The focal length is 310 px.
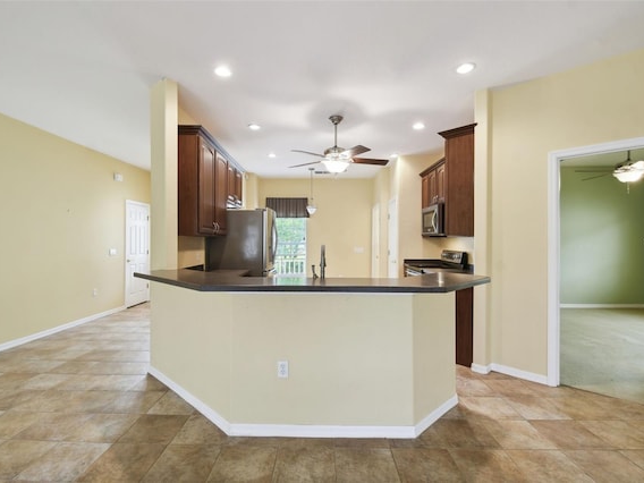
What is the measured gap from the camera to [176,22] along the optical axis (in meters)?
2.16

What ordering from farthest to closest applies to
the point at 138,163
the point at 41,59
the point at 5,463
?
the point at 138,163 > the point at 41,59 > the point at 5,463

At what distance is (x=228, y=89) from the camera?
3.09m

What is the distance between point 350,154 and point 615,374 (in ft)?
11.5

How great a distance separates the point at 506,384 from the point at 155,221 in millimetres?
3660

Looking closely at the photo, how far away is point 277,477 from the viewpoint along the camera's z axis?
172 centimetres

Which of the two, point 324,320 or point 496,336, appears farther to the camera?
point 496,336

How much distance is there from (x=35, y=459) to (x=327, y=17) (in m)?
3.39

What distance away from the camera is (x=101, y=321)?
5037mm

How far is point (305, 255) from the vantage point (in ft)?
25.0

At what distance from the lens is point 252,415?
6.90 feet

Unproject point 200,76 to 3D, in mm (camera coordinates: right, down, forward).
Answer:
(-1134, -1534, 2857)

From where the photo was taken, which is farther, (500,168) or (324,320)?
(500,168)

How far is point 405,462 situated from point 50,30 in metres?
3.79

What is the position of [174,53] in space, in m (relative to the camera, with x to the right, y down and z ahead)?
(-1.21, -1.54, 2.51)

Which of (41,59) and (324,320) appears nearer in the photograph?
(324,320)

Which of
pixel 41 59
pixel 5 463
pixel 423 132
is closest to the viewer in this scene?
pixel 5 463

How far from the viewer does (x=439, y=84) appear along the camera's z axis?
3022mm

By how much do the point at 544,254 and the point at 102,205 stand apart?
20.8ft

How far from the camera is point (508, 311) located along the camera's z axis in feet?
10.0

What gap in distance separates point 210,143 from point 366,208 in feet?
15.4

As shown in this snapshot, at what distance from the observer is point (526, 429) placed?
7.14ft

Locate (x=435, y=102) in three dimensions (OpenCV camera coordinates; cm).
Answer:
(126, -154, 341)
